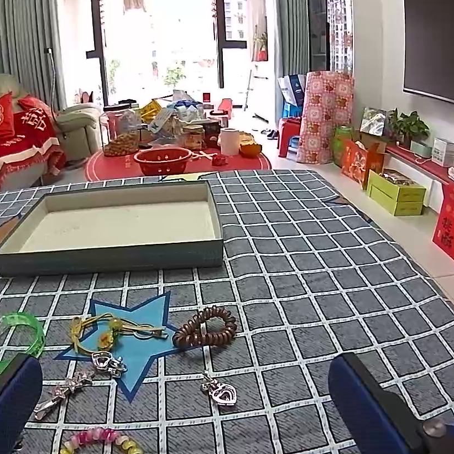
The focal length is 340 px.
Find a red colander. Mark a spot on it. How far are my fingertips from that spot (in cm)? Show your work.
Where the fingertips would meet: at (186, 353), depth: about 12.9 cm
Red colander: at (160, 165), depth: about 96.9 cm
Ahead = object depth - fingertip depth = 96.9 - 12.9 = 84.0 cm
Right of the fingertips: about -6.9 cm
Down from the fingertips: about -31.3 cm
Straight-line distance = sqrt(ahead^2 + right^2 + down^2) = sqrt(84.0^2 + (-6.9)^2 + (-31.3)^2) = 89.9 cm
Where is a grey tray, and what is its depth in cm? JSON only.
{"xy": [166, 225], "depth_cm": 49.9}
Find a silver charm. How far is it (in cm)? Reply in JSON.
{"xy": [222, 392], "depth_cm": 25.0}
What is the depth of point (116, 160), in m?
1.30
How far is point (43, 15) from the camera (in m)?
2.58
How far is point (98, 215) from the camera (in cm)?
54.1
